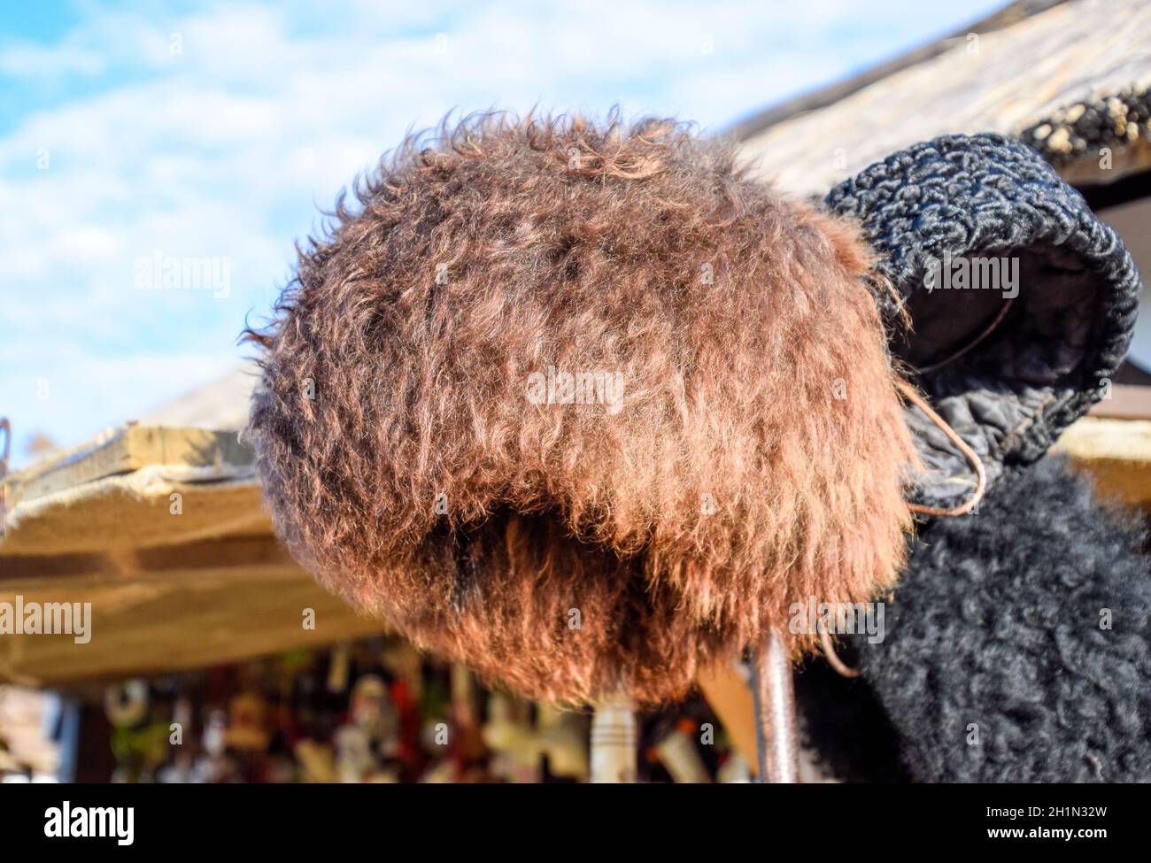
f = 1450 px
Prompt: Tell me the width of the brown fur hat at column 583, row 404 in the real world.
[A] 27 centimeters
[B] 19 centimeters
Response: [A]

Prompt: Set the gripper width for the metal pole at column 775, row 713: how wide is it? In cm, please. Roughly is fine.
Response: 2 centimeters

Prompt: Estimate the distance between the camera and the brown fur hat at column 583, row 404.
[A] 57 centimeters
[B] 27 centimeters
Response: [A]

